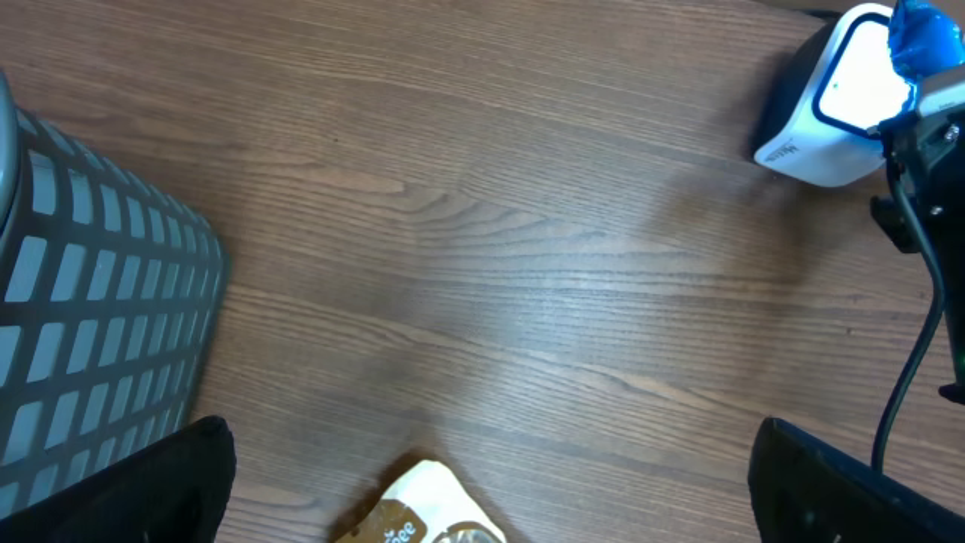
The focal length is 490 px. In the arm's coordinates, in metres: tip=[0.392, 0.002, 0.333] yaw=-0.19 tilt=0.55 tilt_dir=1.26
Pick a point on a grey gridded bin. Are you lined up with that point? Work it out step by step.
Grey gridded bin: at (112, 255)
Spot straight below the gripper: (455, 344)
Gap right in the image: about -0.175 m
Gap up in the image: about 0.054 m
Image right, in the arm's axes = (cos(yaw), sin(yaw)) = (cos(-0.19), sin(-0.19)) = (0.982, -0.189)
Image up, in the arm's axes = (-sin(yaw), cos(yaw)) = (0.189, 0.982)
Move = gap right * image right + gap up * image up = -0.175 * (0.982, -0.189) + 0.054 * (0.189, 0.982) = (-0.162, 0.086) m
Goal = tip + move = (0.392, 0.002) + (-0.162, 0.086) = (0.230, 0.088) m
Length of the move = sqrt((-0.162)^2 + 0.086^2) = 0.183 m
Lined up (within 0.02 m)? 0.183 >= 0.02, so no
